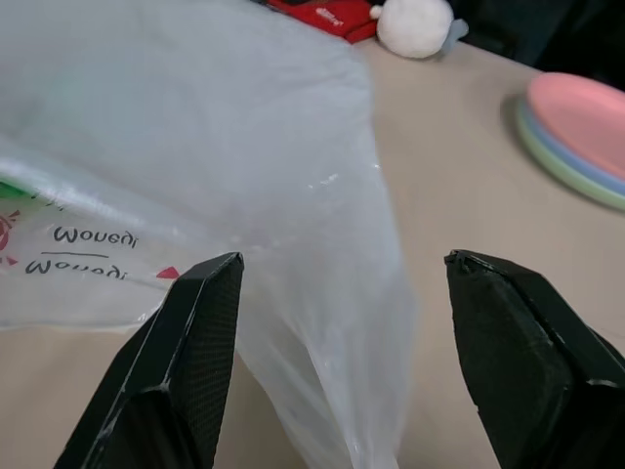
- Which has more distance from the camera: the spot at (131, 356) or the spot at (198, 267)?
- From the camera's viewpoint, the farther of the spot at (198, 267) and the spot at (131, 356) is the spot at (198, 267).
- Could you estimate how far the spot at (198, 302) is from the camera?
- The spot at (198, 302) sits 7.0 cm from the camera.
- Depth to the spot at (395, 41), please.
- The camera sees the spot at (395, 41) at a depth of 45.7 cm.
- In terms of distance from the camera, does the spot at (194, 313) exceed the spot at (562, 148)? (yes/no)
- no
